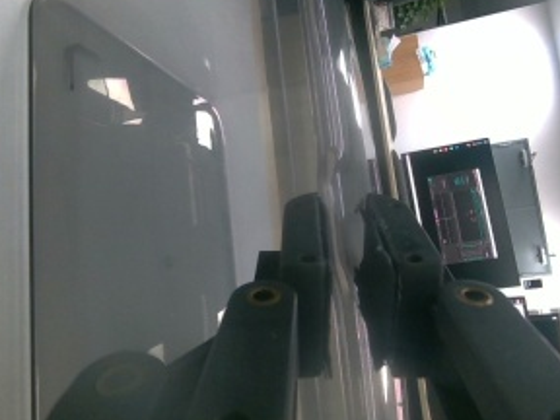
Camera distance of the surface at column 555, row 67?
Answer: I'd say 363.3 centimeters.
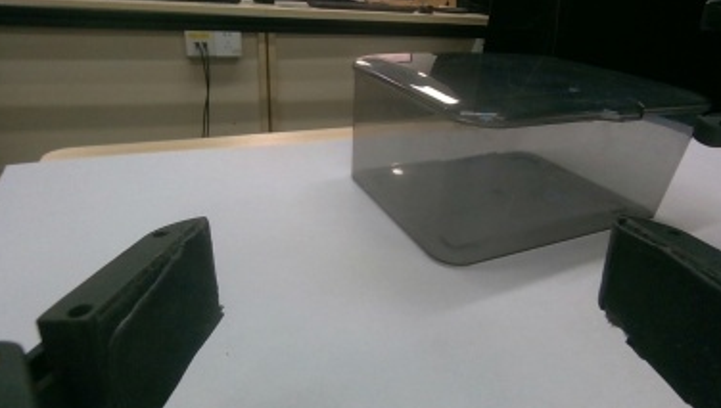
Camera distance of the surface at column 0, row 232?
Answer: I'd say 27.7 centimeters.
